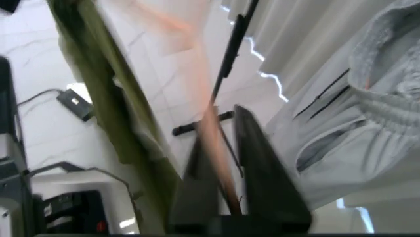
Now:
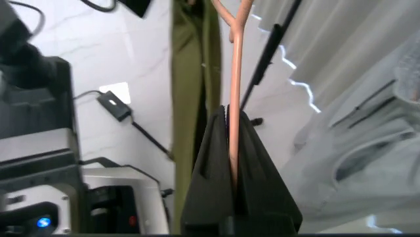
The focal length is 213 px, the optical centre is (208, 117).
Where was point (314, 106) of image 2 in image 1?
[284, 97]
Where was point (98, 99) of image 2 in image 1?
[58, 98]
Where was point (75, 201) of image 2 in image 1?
[19, 217]
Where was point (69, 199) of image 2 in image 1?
[11, 215]
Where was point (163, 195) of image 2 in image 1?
[133, 198]
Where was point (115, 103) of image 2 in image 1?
[77, 102]
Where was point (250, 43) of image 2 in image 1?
[219, 35]
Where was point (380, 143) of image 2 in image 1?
[337, 132]
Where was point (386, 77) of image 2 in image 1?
[343, 66]
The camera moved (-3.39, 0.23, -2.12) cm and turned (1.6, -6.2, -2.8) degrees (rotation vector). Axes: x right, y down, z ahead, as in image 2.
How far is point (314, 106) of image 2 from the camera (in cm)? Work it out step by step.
In image 1: (284, 97)
Lens distortion: small
Corrected for the turn = (284, 97) rotated by (-1.6, 6.2, 2.8) degrees = (312, 107)
Disparity in x = 312 - 314 = -2 px, too small to triangulate
Estimated depth ≈ 146.9 cm
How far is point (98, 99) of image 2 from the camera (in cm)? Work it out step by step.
In image 1: (58, 98)
Lens distortion: small
Corrected for the turn = (58, 98) rotated by (-1.6, 6.2, 2.8) degrees = (91, 99)
Disparity in x = 91 - 98 = -7 px, too small to triangulate
Estimated depth ≈ 127.9 cm
